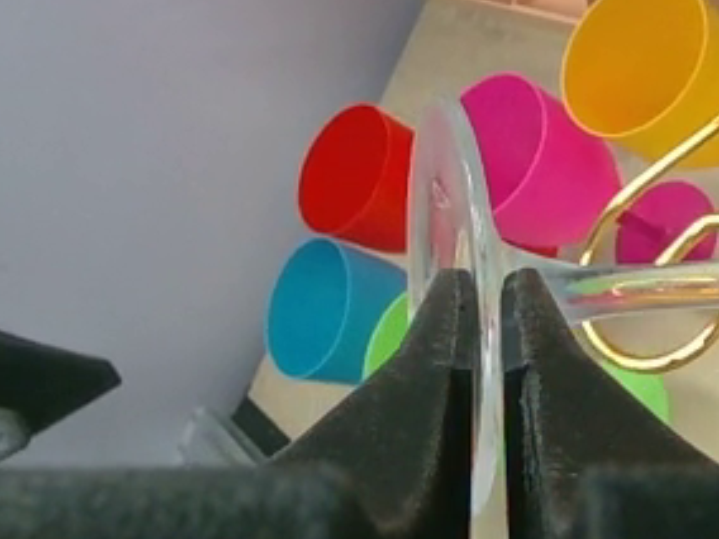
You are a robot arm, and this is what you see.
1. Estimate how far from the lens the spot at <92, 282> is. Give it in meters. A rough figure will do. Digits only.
0.86
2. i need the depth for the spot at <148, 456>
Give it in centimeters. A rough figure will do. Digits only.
95
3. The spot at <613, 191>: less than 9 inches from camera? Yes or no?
no
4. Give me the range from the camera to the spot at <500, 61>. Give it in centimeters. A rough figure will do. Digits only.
78
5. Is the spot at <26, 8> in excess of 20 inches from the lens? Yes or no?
yes
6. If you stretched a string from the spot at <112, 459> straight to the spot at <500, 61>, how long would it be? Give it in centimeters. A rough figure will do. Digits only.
49
